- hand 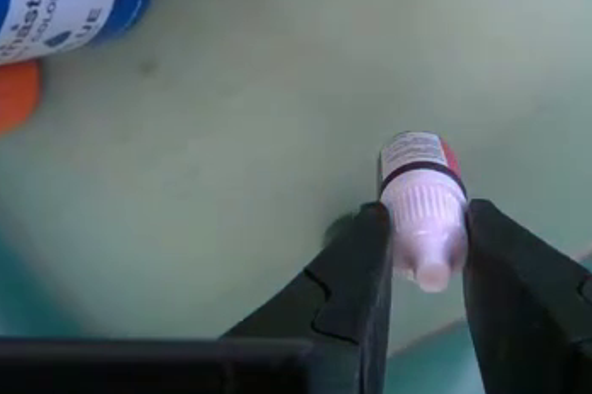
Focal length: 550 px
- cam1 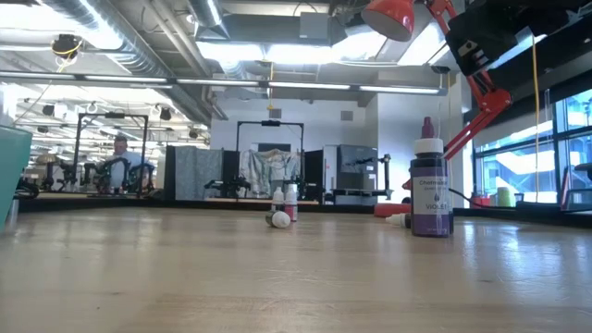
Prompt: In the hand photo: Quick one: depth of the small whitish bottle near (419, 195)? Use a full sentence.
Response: The camera sees the small whitish bottle near (419, 195) at a depth of 9.9 centimeters.

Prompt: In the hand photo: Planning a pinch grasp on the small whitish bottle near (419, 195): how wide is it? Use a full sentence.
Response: A grasp on the small whitish bottle near (419, 195) requires a jaw opening of about 1.5 centimeters.

